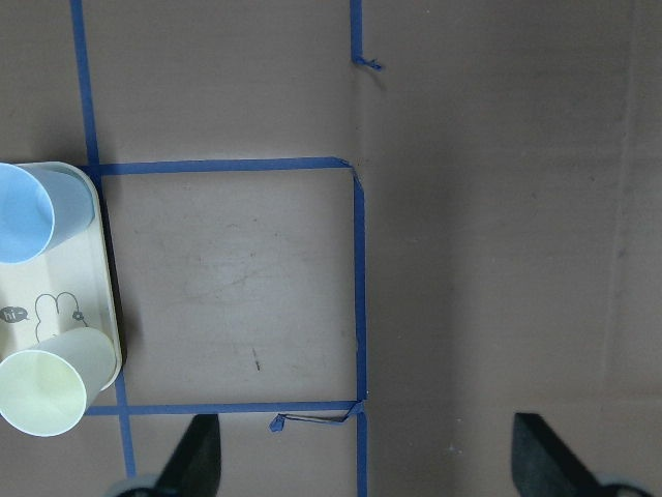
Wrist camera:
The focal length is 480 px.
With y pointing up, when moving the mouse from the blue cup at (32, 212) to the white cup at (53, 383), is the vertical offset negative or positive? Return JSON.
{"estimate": "negative"}
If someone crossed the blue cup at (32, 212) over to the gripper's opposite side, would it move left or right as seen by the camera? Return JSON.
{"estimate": "right"}
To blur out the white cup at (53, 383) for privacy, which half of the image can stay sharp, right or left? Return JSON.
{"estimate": "right"}
